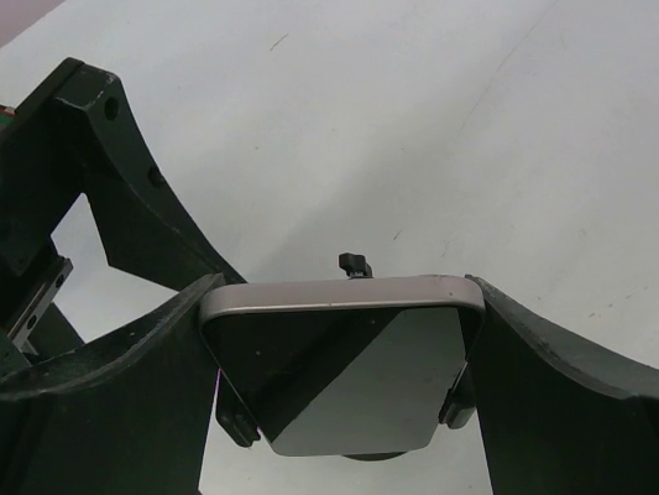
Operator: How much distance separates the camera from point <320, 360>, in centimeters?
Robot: approximately 13.6 centimeters
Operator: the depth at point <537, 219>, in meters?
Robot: approximately 0.379 meters
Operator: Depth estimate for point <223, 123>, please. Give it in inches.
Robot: approximately 18.0 inches
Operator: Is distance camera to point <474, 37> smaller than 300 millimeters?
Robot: no
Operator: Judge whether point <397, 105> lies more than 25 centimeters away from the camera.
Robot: yes
